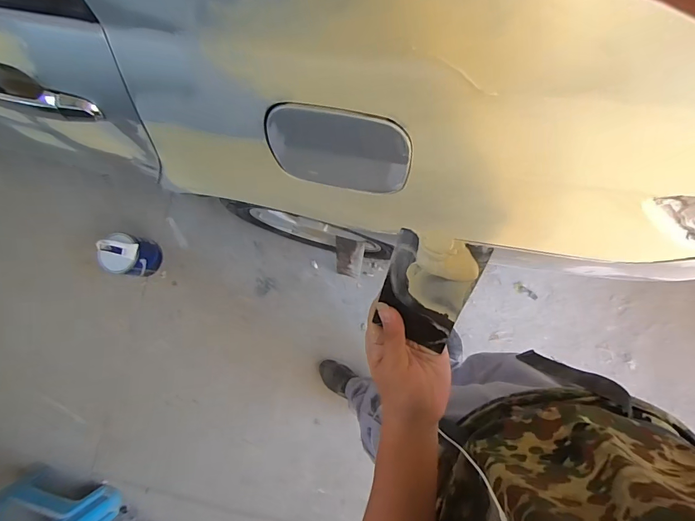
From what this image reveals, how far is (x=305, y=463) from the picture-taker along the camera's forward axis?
4.371ft

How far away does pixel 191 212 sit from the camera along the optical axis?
4.661 ft

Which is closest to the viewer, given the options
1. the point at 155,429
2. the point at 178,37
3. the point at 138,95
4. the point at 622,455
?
the point at 622,455

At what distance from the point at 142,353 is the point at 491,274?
1339mm

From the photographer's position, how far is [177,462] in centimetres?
136.7

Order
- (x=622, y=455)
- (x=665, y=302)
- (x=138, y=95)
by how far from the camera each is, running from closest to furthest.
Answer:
(x=622, y=455) → (x=138, y=95) → (x=665, y=302)

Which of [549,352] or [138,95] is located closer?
[138,95]

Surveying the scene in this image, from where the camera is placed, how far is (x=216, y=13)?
366 millimetres

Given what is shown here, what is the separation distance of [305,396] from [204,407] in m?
0.403

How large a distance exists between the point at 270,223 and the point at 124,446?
100.5 cm

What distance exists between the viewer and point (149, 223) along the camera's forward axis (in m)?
1.347

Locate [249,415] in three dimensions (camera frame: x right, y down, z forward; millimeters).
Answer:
(-378, 600, 1423)

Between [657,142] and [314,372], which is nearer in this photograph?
[657,142]

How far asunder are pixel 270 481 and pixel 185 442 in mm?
354

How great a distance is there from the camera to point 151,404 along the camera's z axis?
1.405m

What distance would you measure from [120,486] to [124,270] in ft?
2.544

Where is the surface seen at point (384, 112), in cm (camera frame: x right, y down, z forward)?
(4.1, -16.4, 41.0)

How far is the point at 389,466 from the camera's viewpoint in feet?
1.195

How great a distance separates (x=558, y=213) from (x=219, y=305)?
1.260 meters

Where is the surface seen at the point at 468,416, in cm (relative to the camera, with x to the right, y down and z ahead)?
(16.6, 21.4, 50.5)

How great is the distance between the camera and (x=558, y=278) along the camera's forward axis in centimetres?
127.9

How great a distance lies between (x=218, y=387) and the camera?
144.7 cm
